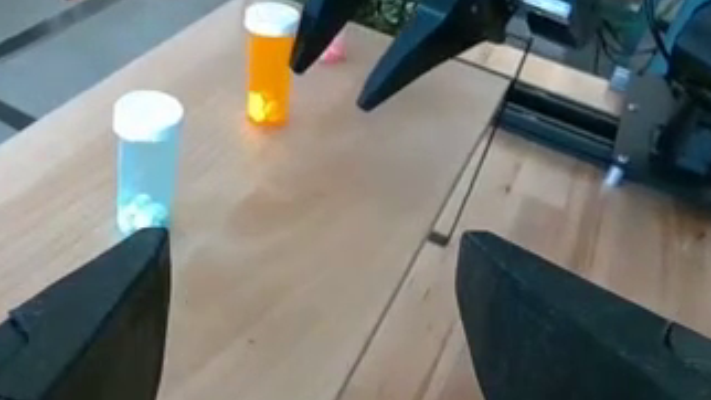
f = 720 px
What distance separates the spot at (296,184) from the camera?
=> Around 34.7 cm.
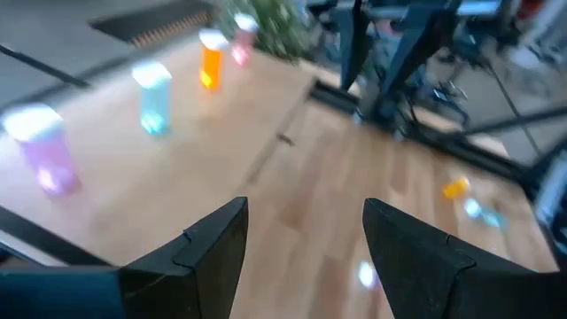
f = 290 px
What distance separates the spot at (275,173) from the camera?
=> Around 49.2 cm.
